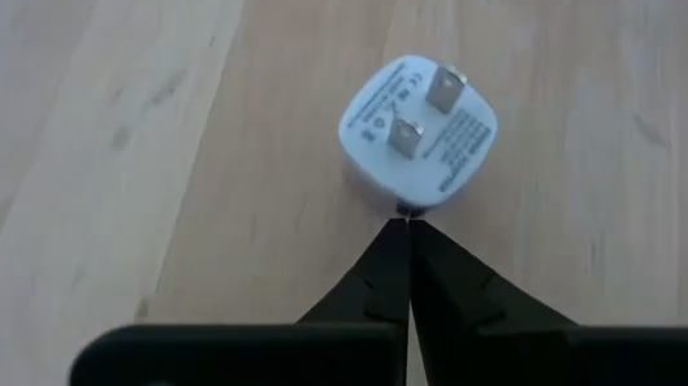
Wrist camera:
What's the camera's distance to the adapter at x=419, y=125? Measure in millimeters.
approximately 91 millimeters
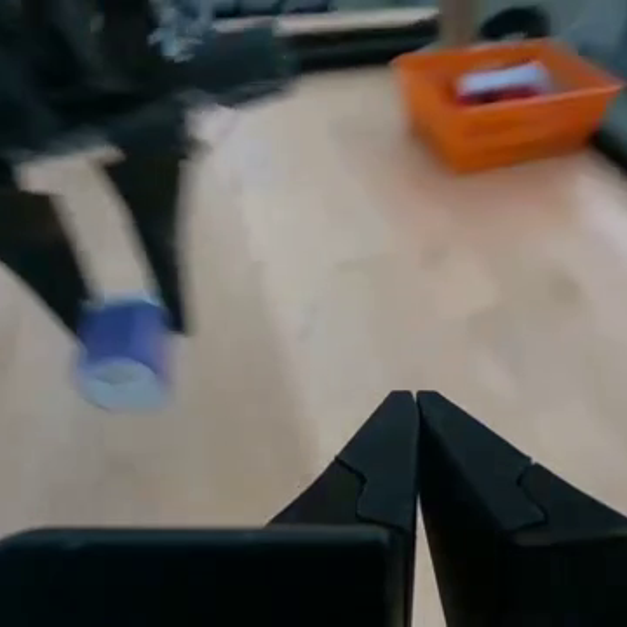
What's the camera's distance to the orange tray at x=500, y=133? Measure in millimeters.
approximately 429 millimeters
